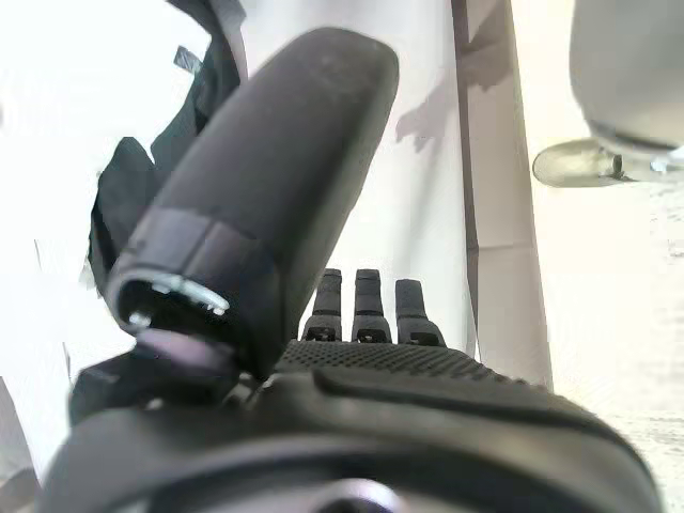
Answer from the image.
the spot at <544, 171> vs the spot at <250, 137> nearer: the spot at <250, 137>
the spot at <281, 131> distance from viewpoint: 6.4 centimetres
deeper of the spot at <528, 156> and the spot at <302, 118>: the spot at <528, 156>
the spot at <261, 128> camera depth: 6.4 centimetres
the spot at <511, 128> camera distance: 37.4 centimetres
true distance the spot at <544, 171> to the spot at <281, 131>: 43.6 centimetres
